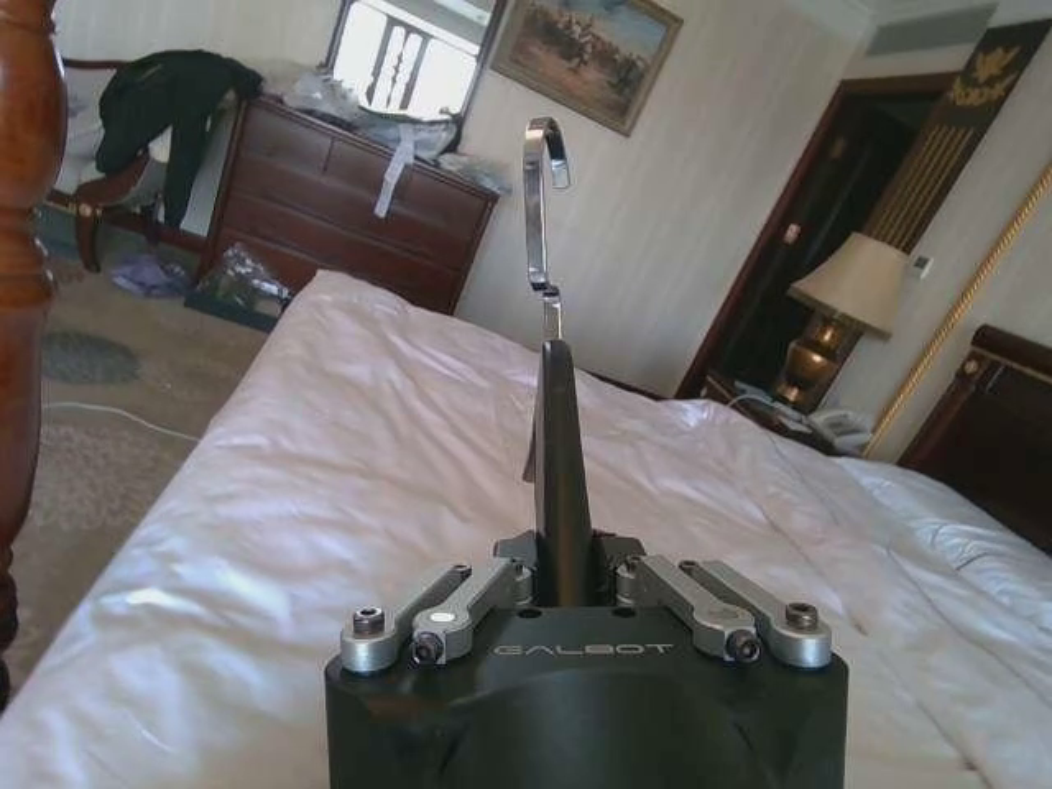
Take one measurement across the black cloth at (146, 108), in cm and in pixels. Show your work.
Physical size ≈ 42.1 cm
Opposite edges: (107, 85), (204, 144)
Size in pixels = √((204 − 107)² + (144 − 85)²) = 114 px
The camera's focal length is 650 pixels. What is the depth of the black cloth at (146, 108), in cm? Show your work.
Depth = focal length × physical size ÷ size in pixels = 650 × 42.1 ÷ 114 = 240.0 cm
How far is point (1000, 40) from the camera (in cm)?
257.8
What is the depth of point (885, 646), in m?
1.030
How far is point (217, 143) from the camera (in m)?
2.922
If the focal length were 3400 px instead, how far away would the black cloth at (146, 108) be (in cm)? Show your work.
Depth = focal length × physical size ÷ size in pixels = 3400 × 42.1 ÷ 114 = 1255.6 cm
